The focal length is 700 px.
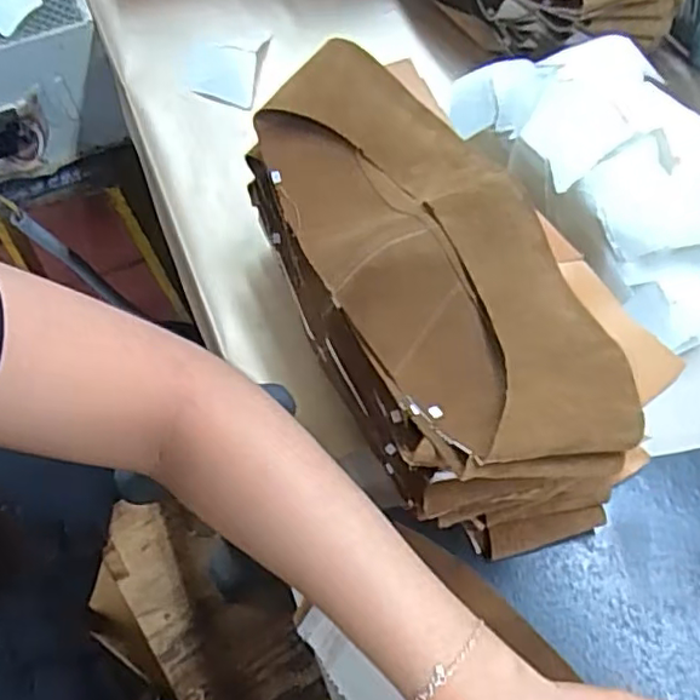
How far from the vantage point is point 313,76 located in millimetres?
483

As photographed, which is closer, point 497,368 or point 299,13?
point 497,368

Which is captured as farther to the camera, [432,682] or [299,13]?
[299,13]

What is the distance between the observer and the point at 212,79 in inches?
26.51

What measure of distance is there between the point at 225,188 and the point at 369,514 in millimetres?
372

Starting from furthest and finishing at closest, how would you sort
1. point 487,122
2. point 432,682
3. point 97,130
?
point 97,130 → point 487,122 → point 432,682

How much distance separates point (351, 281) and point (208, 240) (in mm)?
212

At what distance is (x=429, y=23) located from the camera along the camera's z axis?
72.7cm

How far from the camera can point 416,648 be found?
31.4cm

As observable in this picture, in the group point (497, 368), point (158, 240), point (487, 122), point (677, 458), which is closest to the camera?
point (497, 368)

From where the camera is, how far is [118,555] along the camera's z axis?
2.209 ft

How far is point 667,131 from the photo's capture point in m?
0.467

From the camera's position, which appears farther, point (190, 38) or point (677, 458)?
point (190, 38)

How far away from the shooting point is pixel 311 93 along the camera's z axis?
0.481m

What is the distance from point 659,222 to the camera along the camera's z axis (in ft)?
1.524

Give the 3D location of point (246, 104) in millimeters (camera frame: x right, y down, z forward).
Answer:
(-99, -233, 666)

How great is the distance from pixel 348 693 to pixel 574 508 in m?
0.173

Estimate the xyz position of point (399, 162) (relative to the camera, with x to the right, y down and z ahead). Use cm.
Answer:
(3.5, -13.2, 49.2)

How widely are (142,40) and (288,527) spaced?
592 millimetres

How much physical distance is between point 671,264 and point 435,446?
254 mm

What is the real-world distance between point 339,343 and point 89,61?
521 mm

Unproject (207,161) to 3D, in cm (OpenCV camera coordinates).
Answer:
(-12.9, -17.1, 63.4)

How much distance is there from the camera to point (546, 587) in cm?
42.4
